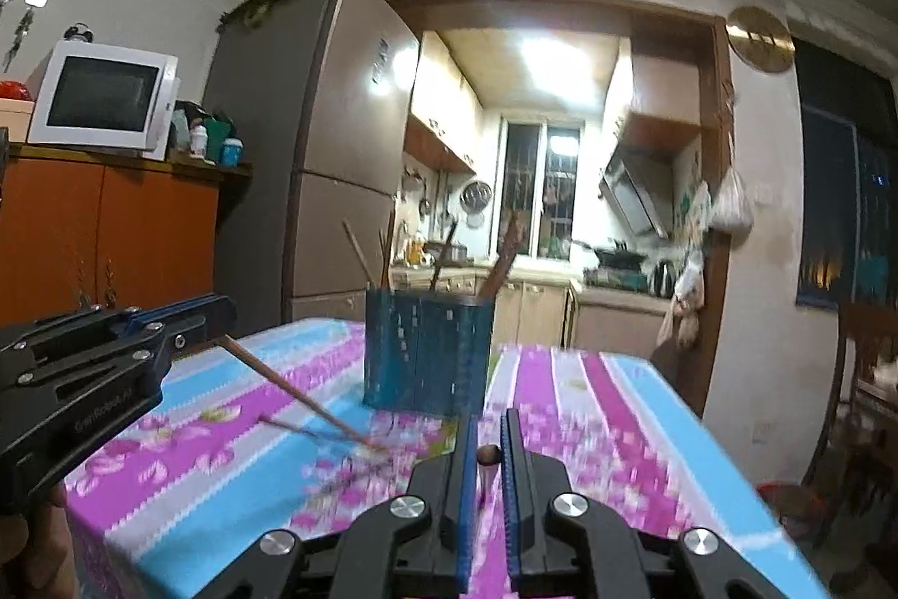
If this image were projected onto a see-through screen, is the flowered pink-and-blue cloth @ (200, 477) on the left or right for viewers on the projector's side? Answer: Left.
Is the flowered pink-and-blue cloth @ (200, 477) closer to the image's left edge than to its right edge? Answer: Yes.
